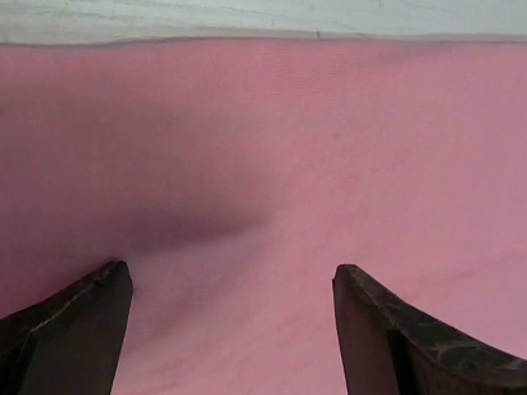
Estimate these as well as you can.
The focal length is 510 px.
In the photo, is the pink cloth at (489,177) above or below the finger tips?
above
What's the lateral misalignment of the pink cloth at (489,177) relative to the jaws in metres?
0.116 m right
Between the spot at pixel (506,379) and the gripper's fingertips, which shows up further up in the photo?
the gripper's fingertips
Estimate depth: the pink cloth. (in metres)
around 0.230 m
